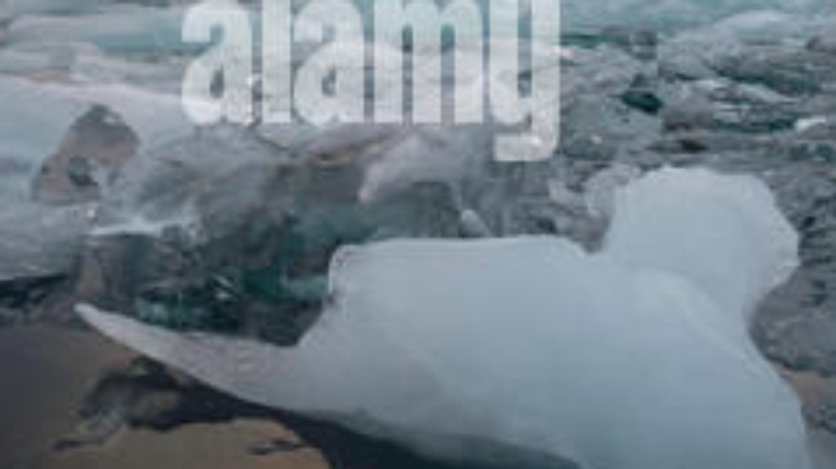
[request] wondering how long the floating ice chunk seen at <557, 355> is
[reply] ~100 centimetres
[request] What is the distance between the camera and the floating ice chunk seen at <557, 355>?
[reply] ~194 centimetres
